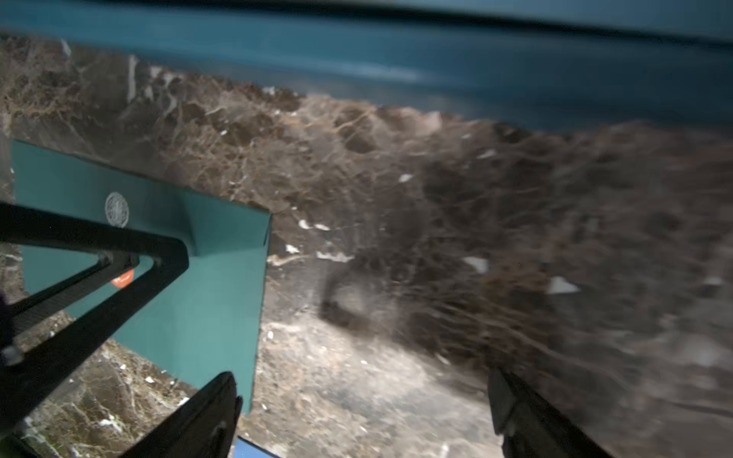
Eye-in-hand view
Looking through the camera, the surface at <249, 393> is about 14 cm away.
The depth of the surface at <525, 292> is 9 cm.
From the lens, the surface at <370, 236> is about 11 cm away.
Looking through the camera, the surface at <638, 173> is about 8 cm away.
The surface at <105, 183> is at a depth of 16 cm.
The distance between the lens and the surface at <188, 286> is 15 cm.
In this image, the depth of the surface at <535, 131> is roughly 9 cm.
